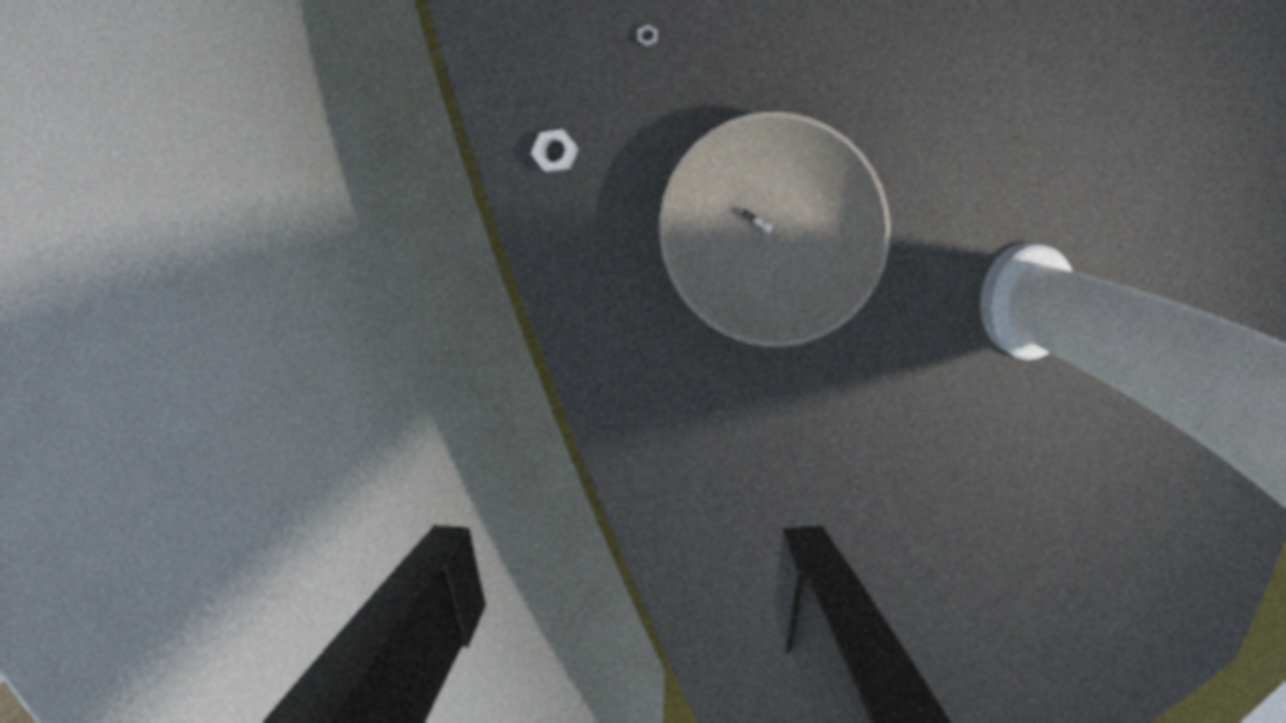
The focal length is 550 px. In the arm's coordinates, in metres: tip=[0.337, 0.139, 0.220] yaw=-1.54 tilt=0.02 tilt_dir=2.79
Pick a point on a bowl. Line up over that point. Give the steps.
Bowl: at (802, 244)
Where the gripper would land: (654, 318)
Offset right in the picture ≈ 0.103 m
Offset up in the picture ≈ 0.052 m
Picture right, in the arm's axes = (cos(yaw), sin(yaw)) = (cos(-1.54), sin(-1.54)) = (0.031, -1.000)
Picture up, in the arm's axes = (-sin(yaw), cos(yaw)) = (1.000, 0.031)
Move = offset right × picture right + offset up × picture up = 0.103 × (0.031, -1.000) + 0.052 × (1.000, 0.031) = (0.055, -0.101) m
Goal = tip + move = (0.337, 0.139) + (0.055, -0.101) = (0.392, 0.038) m
Length of the move = √(0.055² + (-0.101)²) = 0.115 m
Already lined up (within 0.02 m)? 0.115 ≥ 0.02, so no
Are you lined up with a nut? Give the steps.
Nut: at (545, 141)
Where the gripper would land: (654, 318)
Offset right in the picture ≈ -0.068 m
Offset up in the picture ≈ 0.124 m
Picture right, in the arm's axes = (cos(yaw), sin(yaw)) = (cos(-1.54), sin(-1.54)) = (0.031, -1.000)
Picture up, in the arm's axes = (-sin(yaw), cos(yaw)) = (1.000, 0.031)
Move = offset right × picture right + offset up × picture up = -0.068 × (0.031, -1.000) + 0.124 × (1.000, 0.031) = (0.122, 0.072) m
Goal = tip + move = (0.337, 0.139) + (0.122, 0.072) = (0.459, 0.211) m
Length of the move = √(0.122² + 0.072²) = 0.142 m
Lined up (within 0.02 m)? 0.142 ≥ 0.02, so no
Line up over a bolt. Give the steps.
Bolt: at (758, 221)
Where the gripper would land: (654, 318)
Offset right in the picture ≈ 0.071 m
Offset up in the picture ≈ 0.067 m
Picture right, in the arm's axes = (cos(yaw), sin(yaw)) = (cos(-1.54), sin(-1.54)) = (0.031, -1.000)
Picture up, in the arm's axes = (-sin(yaw), cos(yaw)) = (1.000, 0.031)
Move = offset right × picture right + offset up × picture up = 0.071 × (0.031, -1.000) + 0.067 × (1.000, 0.031) = (0.069, -0.069) m
Goal = tip + move = (0.337, 0.139) + (0.069, -0.069) = (0.406, 0.070) m
Length of the move = √(0.069² + (-0.069)²) = 0.098 m
Already lined up (within 0.02 m)? 0.098 ≥ 0.02, so no
